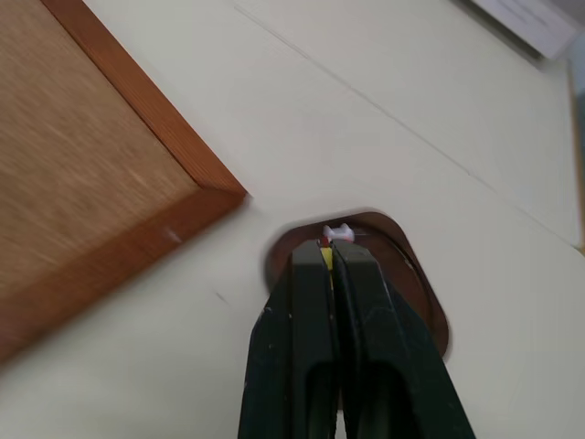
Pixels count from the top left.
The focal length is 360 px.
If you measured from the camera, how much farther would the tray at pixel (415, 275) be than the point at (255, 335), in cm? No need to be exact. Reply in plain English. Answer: 13 cm farther.
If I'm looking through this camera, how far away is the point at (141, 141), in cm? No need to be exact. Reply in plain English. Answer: About 17 cm.
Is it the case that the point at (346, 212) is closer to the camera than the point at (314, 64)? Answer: yes
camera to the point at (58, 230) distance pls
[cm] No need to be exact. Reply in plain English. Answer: It's about 13 cm away.
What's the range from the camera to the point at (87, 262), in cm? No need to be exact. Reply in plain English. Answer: 13 cm from the camera.
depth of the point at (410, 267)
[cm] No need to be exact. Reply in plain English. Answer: Depth: 20 cm.
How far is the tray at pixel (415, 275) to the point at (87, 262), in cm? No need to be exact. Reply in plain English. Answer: Around 16 cm, point to point.
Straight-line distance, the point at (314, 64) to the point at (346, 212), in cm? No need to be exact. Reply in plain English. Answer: Just about 13 cm.
